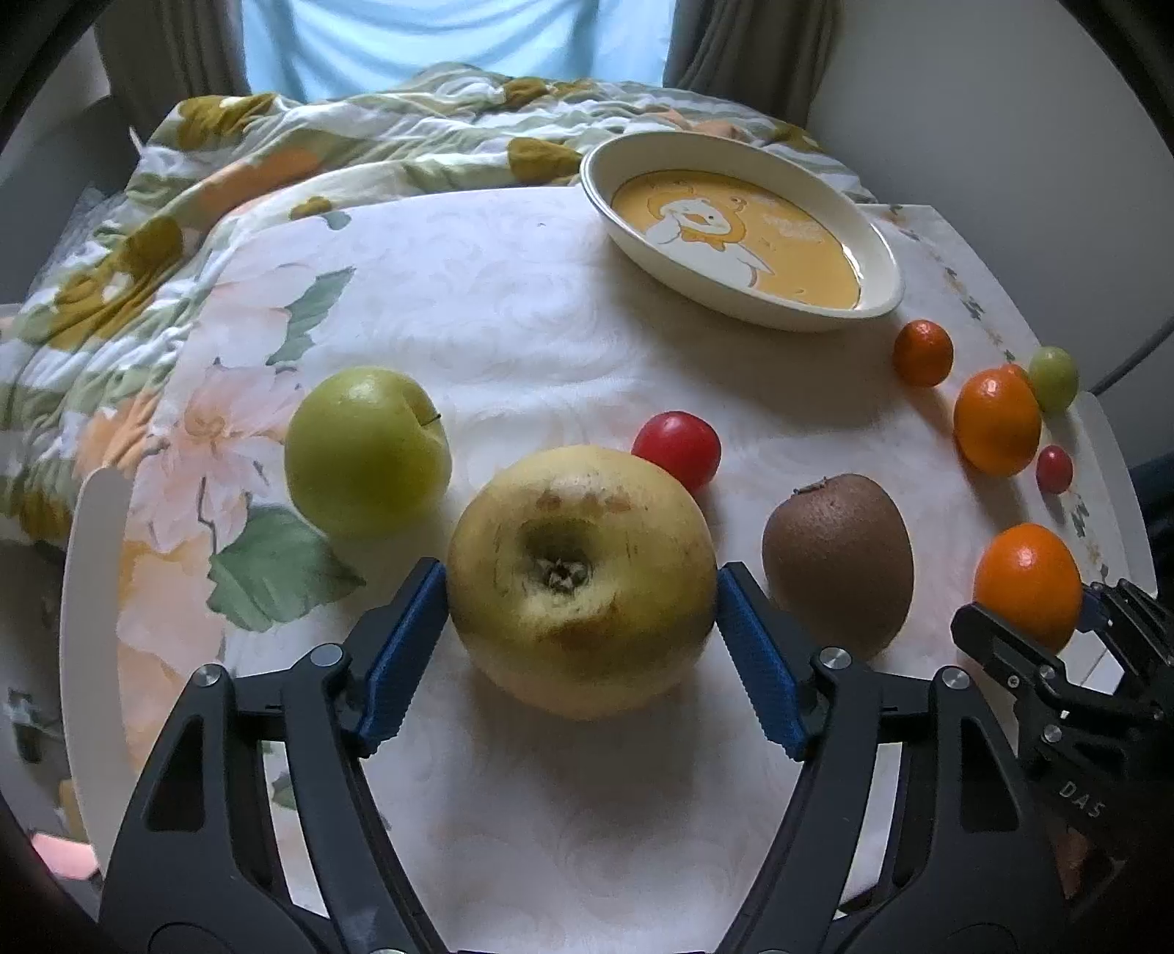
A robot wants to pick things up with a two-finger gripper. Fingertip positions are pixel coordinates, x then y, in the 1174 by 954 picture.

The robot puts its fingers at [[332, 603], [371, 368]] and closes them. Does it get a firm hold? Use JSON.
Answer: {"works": true}

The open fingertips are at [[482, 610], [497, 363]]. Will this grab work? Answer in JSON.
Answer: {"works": false, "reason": "misses"}

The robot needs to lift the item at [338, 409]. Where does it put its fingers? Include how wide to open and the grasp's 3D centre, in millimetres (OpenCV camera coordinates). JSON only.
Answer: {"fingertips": [[285, 540], [468, 407]], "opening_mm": 78, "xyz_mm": [-68, 7, 136]}

